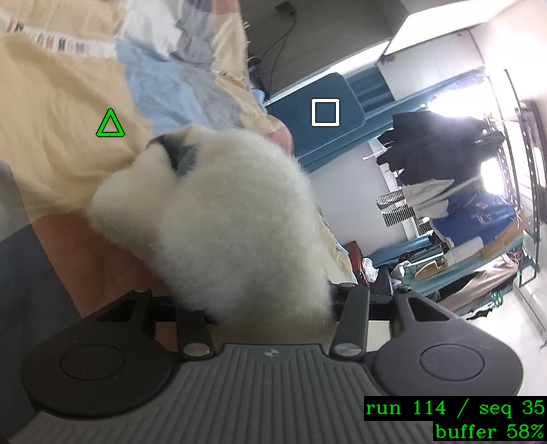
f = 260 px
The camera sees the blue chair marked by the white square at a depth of 1.387 m.
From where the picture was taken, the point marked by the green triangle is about 0.232 m away.
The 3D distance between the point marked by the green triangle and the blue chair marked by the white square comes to 1.343 m.
